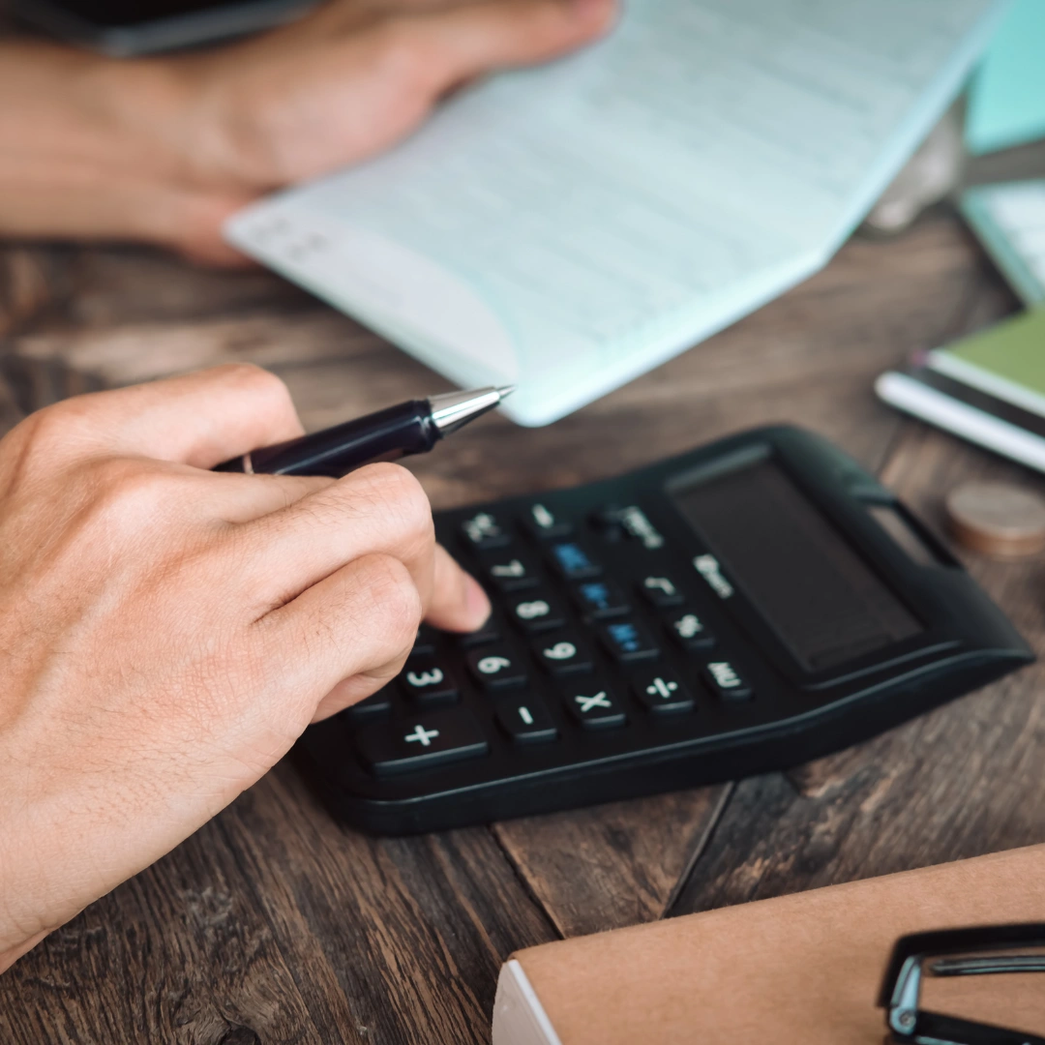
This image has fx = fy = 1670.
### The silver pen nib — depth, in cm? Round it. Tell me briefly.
The z-distance from the camera to the silver pen nib is 31 cm.

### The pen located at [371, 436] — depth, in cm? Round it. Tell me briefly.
The z-distance from the camera to the pen located at [371, 436] is 31 cm.

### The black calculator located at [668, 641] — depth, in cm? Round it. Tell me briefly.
The z-distance from the camera to the black calculator located at [668, 641] is 32 cm.

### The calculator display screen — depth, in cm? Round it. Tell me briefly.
The z-distance from the camera to the calculator display screen is 33 cm.

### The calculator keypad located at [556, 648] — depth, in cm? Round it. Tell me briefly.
The z-distance from the camera to the calculator keypad located at [556, 648] is 31 cm.

